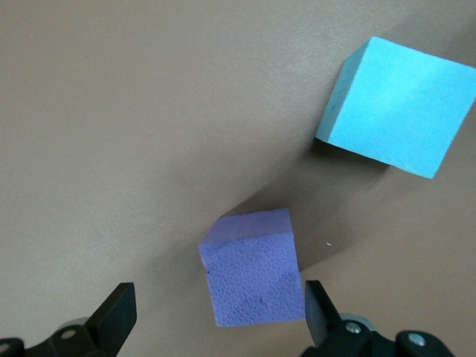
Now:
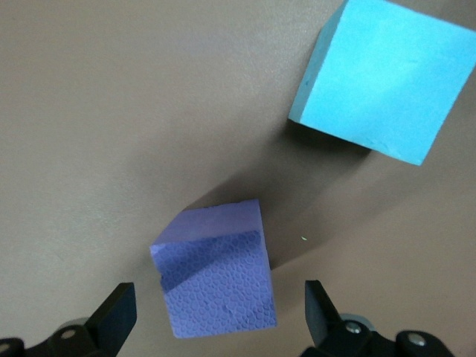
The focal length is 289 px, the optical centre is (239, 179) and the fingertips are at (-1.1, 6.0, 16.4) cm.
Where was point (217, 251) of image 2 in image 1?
[256, 250]
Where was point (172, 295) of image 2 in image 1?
[216, 288]
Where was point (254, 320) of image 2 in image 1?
[287, 312]
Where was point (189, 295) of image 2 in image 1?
[230, 288]
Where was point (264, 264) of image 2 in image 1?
[296, 262]
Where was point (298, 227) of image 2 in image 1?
[324, 234]
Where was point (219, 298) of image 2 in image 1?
[257, 292]
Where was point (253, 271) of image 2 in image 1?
[287, 268]
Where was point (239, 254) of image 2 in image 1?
[275, 253]
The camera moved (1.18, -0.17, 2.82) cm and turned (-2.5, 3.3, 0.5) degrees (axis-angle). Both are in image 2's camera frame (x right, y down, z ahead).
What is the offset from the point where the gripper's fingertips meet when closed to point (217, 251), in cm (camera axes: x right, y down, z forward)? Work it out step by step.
In image 1: (256, 250)
Lens distortion: small
With the camera's turn undone = (256, 250) rotated by (2.5, -3.3, -0.5) degrees = (240, 237)
Disparity in x = 240 - 217 = 23 px
Pixels from centre = 240 - 239 = 1 px
Depth = (focal length * move right - pixels from centre * move ahead) / disparity = (289 * 1.18 - 1 * 2.82) / 23 = (341.02 - 2.82) / 23 = 338.2 / 23 = 14.7 cm
Right of the camera = (x - centre x) * depth / focal length = (217 - 239) * 14.7 / 289 = -1.1 cm
Down from the camera = (y - centre y) * depth / focal length = (251 - 179) * 14.7 / 289 = 3.7 cm
Offset = (right, down, depth) - fingertips = (-1.1, 3.7, 14.7) - (-1.1, 6.0, 16.4) = (0.0, -2.3, -1.7) cm
Between the fingers? no
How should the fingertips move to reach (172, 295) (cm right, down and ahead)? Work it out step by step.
In image 1: (216, 288)
Lens distortion: small
With the camera's turn undone = (216, 288) rotated by (2.5, -3.3, -0.5) degrees = (201, 275)
Disparity in x = 201 - 172 = 29 px
Pixels from centre = 201 - 239 = -38 px
Depth = (focal length * move right - pixels from centre * move ahead) / disparity = (289 * 1.18 - (-38) * 2.82) / 29 = (341.02 - (-107.16)) / 29 = 448.18 / 29 = 15.5 cm
Right of the camera = (x - centre x) * depth / focal length = (172 - 239) * 15.5 / 289 = -3.6 cm
Down from the camera = (y - centre y) * depth / focal length = (295 - 179) * 15.5 / 289 = 6.2 cm
Offset = (right, down, depth) - fingertips = (-3.6, 6.2, 15.5) - (-1.1, 6.0, 16.4) = (-2.5, 0.2, -0.9) cm
Between the fingers? maybe
